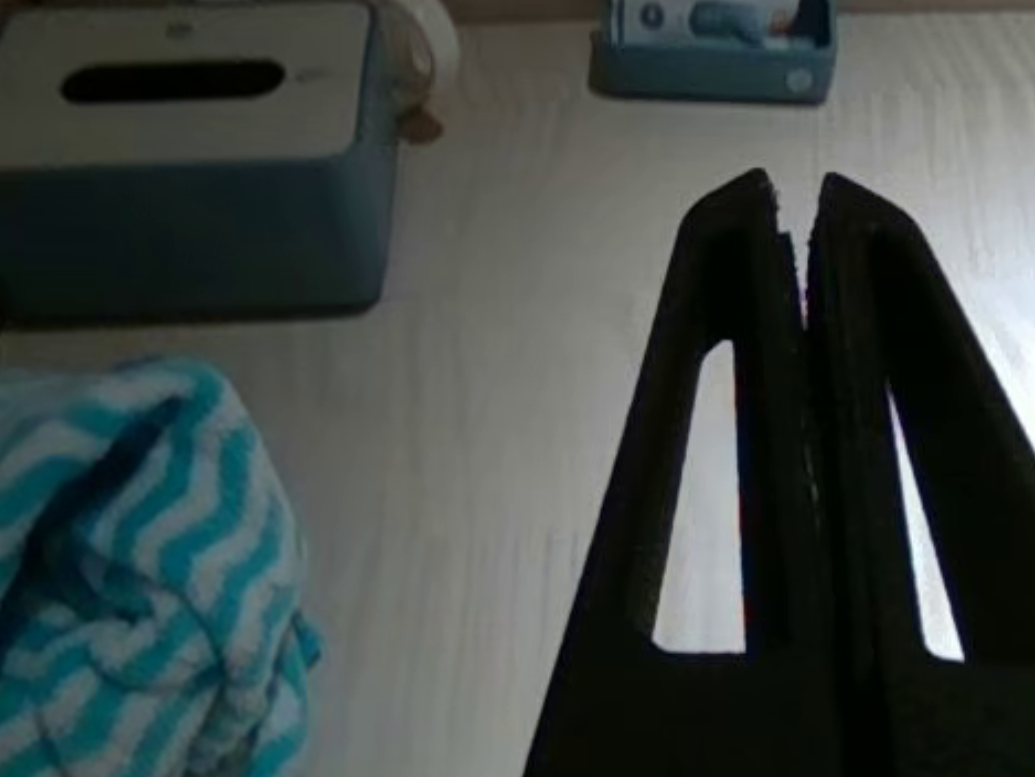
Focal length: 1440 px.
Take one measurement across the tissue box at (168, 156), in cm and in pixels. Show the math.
True size ≈ 12.9 cm
Edges: (164, 8), (173, 319)
Size in pixels = sqrt((173 - 164)^2 + (319 - 8)^2) = 311 px
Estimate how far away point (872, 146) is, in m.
0.69
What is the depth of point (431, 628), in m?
0.51
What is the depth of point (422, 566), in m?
0.53
